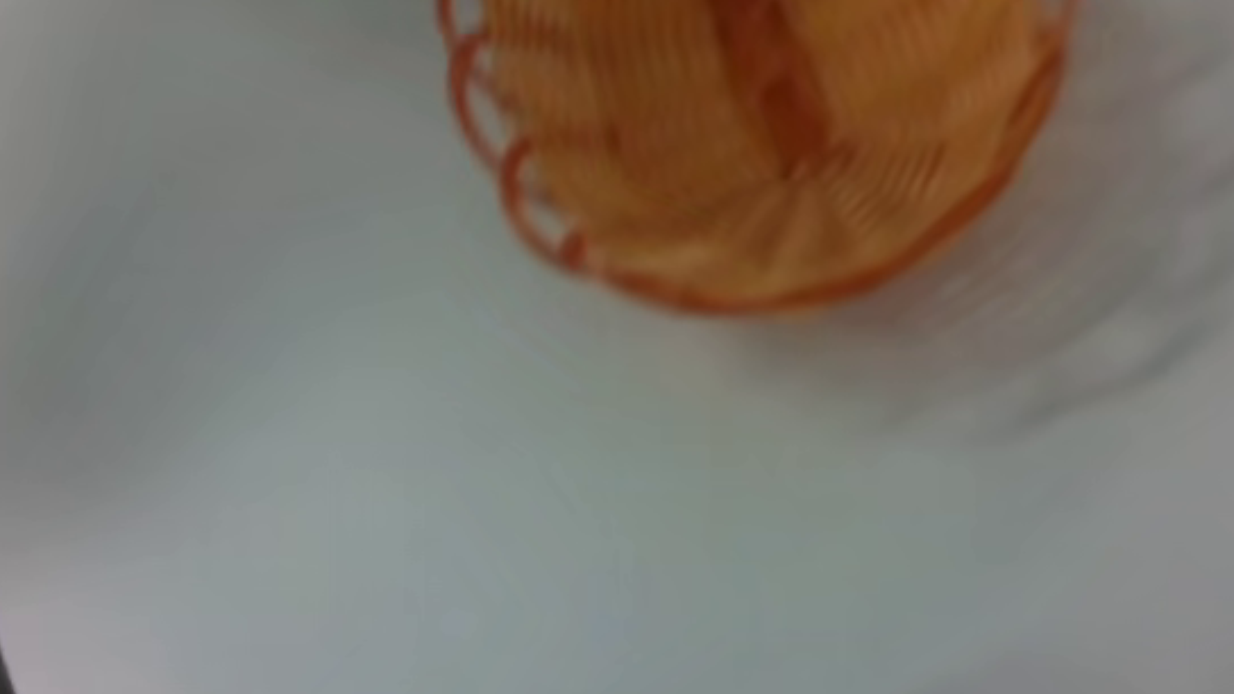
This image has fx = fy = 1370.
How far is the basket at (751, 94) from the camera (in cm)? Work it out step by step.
Physical span ≈ 15.5 cm
Opposite edges: (454, 102), (1053, 102)
Span in pixels = 1053 − 454 = 599 px
Depth = focal length × physical span / span in pixels = 1370 × 15.5 / 599 = 35.5 cm
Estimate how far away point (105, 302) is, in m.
0.41
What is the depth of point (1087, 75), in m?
0.32
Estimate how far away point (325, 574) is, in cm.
34.6
